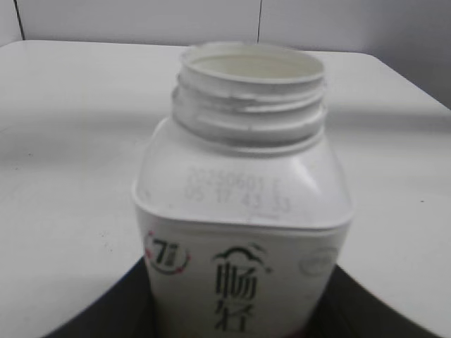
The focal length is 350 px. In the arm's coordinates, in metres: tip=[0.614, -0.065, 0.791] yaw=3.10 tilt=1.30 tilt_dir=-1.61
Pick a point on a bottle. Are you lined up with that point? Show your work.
Bottle: at (265, 253)
Going straight down, the gripper lands at: (230, 335)
Gap right in the image ≈ 0.006 m
Gap up in the image ≈ -0.029 m, after correcting for the viewing angle (in raw pixels, the point is above the landing spot)
Image right, in the arm's axes = (cos(yaw), sin(yaw)) = (cos(3.10), sin(3.10)) = (-0.999, 0.042)
Image up, in the arm's axes = (-sin(yaw), cos(yaw)) = (-0.042, -0.999)
Move = gap right × image right + gap up × image up = 0.006 × (-0.999, 0.042) + (-0.029) × (-0.042, -0.999) = (-0.005, 0.029) m
Goal = tip + move = (0.614, -0.065) + (-0.005, 0.029) = (0.609, -0.036) m
Length of the move = √((-0.005)² + 0.029²) = 0.029 m
Lined up (within 0.02 m)? 0.029 ≥ 0.02, so no
